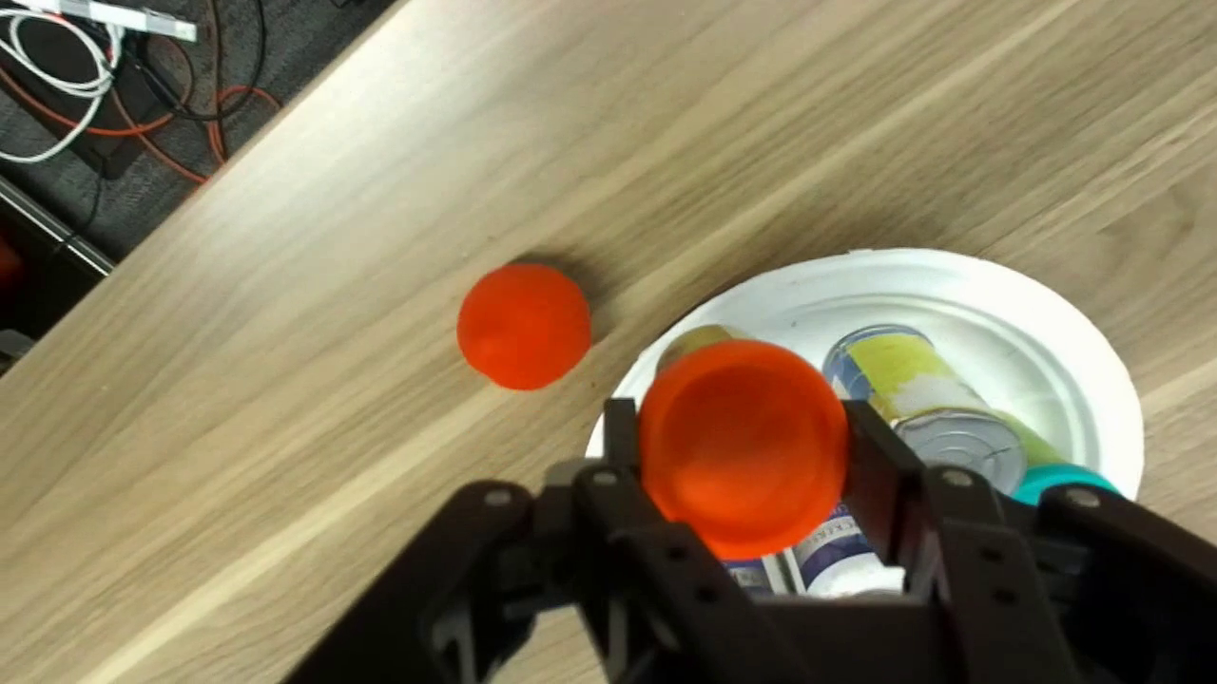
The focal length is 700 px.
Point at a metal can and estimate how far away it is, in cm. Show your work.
Location: (885, 367)
Endpoints: (845, 336), (1023, 476)
Size in the image = √((1023 - 845)² + (476 - 336)²) = 226 px
Actual size ≈ 7.4 cm
Depth = focal length × actual size / size in the image = 700 × 7.4 / 226 = 22.9 cm
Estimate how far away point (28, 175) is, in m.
1.321
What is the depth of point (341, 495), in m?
0.301
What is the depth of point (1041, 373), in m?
0.261
